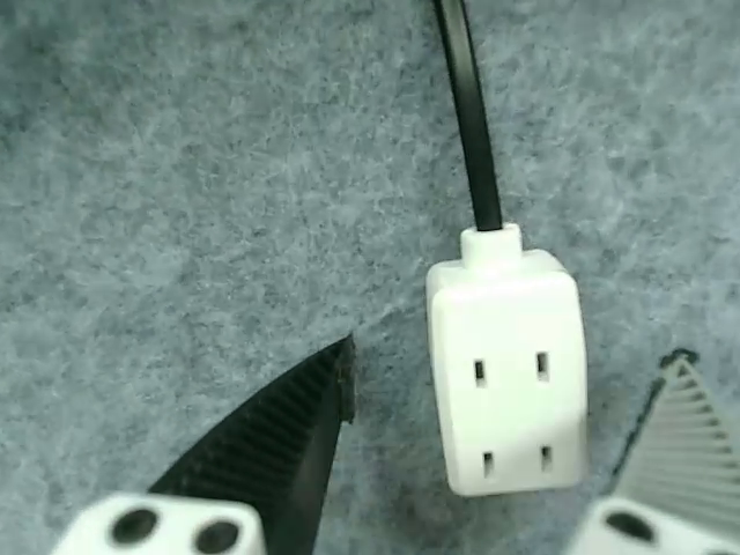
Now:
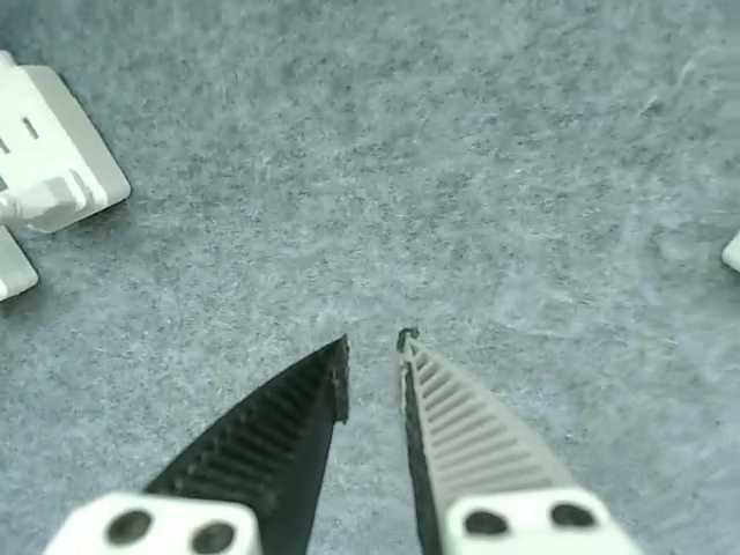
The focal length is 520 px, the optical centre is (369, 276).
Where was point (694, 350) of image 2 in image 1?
out of view
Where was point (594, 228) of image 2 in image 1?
hidden
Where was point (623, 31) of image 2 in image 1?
[302, 260]
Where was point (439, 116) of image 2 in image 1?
[86, 359]
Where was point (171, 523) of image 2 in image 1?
on the gripper
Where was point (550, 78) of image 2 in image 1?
[219, 315]
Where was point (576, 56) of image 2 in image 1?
[246, 289]
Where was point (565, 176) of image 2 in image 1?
hidden
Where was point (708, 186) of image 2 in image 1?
hidden
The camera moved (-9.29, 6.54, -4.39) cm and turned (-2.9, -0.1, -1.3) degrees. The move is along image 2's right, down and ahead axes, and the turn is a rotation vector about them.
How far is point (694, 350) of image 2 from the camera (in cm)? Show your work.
Match in image 1: out of view, so can't triangulate
Estimated depth ≈ 19.9 cm
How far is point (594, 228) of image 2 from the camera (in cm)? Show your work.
Match in image 1: hidden, so can't triangulate
Estimated depth ≈ 18.4 cm
